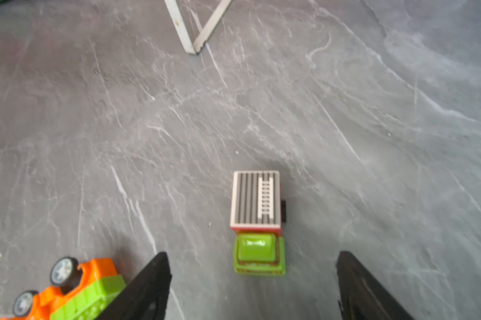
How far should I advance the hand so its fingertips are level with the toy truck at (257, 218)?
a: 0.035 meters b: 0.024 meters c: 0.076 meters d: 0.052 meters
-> b
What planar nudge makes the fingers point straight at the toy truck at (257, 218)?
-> right 0.001 meters, up 0.000 meters
